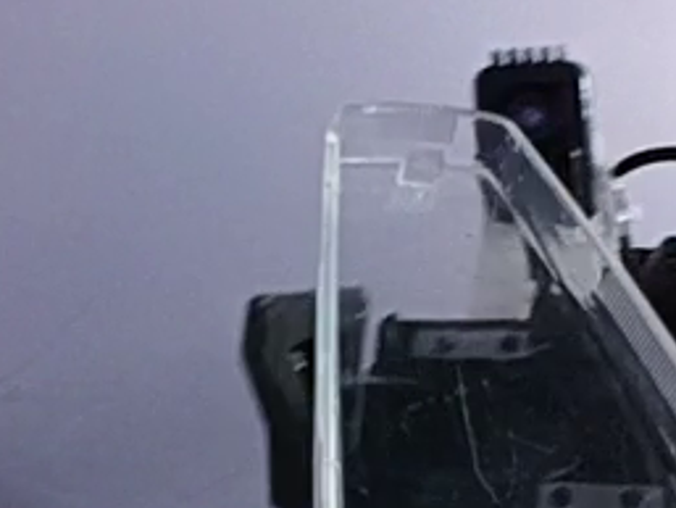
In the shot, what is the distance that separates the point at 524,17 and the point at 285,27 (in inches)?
7.20

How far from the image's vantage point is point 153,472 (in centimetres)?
70.5

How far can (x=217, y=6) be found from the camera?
0.683 m

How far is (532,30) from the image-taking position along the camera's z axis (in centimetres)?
65.9

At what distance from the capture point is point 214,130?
688mm

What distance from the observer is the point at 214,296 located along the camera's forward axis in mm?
693

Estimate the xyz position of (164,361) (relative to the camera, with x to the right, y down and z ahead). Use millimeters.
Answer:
(-138, 85, 700)

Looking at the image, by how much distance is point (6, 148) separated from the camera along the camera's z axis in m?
0.707

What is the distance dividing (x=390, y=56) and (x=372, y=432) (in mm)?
531

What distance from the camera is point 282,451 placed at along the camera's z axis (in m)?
0.207

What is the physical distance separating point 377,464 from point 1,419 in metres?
0.627

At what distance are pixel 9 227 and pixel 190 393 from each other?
8.07 inches

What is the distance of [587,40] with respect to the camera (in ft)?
2.149

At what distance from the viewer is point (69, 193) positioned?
703 millimetres

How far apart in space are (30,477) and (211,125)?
334mm

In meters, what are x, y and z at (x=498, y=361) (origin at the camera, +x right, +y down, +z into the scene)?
(0.032, 0.021, 0.174)

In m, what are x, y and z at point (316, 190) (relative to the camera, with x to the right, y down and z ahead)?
(-0.016, -0.048, 0.683)
